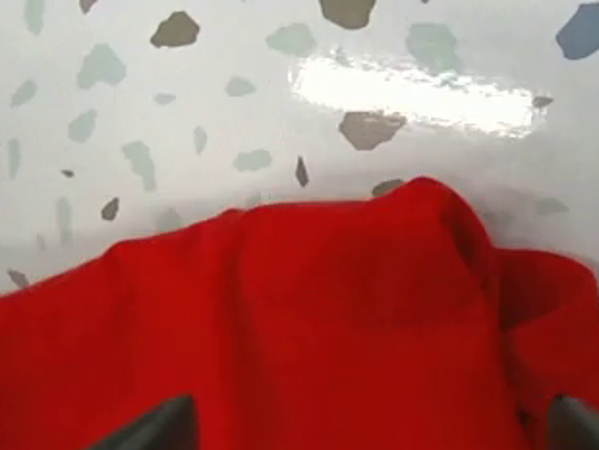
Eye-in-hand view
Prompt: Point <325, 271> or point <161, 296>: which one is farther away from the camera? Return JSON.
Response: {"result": "point <161, 296>"}

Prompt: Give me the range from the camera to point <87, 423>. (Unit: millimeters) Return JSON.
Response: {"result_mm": 265}

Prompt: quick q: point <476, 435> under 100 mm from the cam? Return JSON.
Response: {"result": false}

